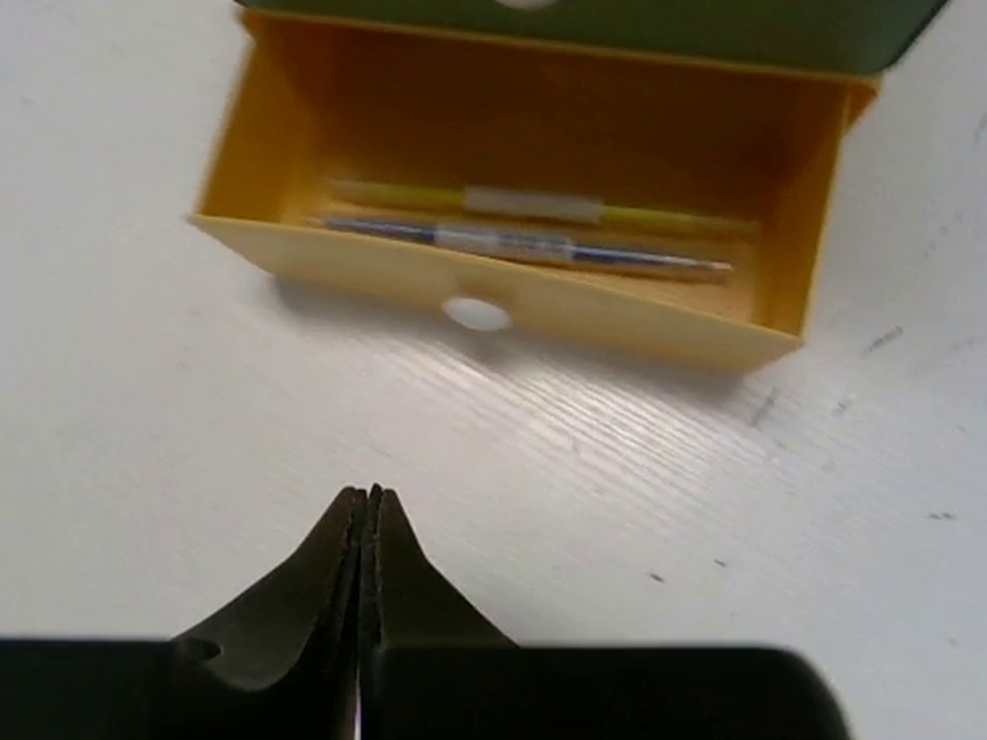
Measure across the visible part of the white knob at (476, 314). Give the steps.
True span ≈ 2.2 cm
Endpoints: (444, 304), (508, 325)
Span in pixels = √((508 - 444)² + (325 - 304)²) = 67 px
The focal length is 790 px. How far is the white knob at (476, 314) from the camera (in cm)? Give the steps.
Depth = focal length · true span / span in pixels = 790 · 2.2 / 67 = 25.9 cm
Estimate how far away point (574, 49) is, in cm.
21.6
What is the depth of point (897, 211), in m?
0.265
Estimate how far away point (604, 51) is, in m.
0.213
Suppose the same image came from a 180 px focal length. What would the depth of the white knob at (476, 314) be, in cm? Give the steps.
Depth = focal length · true span / span in pixels = 180 · 2.2 / 67 = 5.9 cm
